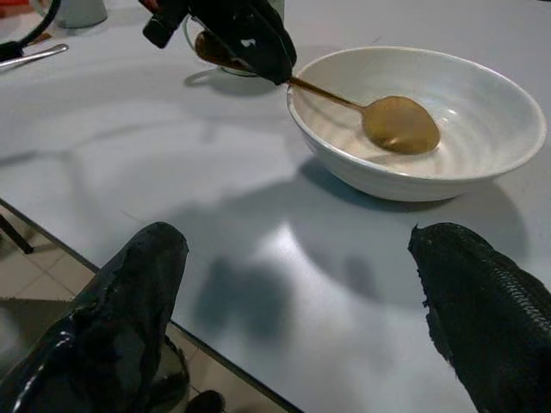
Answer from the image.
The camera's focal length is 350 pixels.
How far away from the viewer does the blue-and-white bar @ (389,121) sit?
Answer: no blue-and-white bar visible
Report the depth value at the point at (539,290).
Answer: about 2.5 inches
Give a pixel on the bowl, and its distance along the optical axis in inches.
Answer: (482,113), 9.8 inches
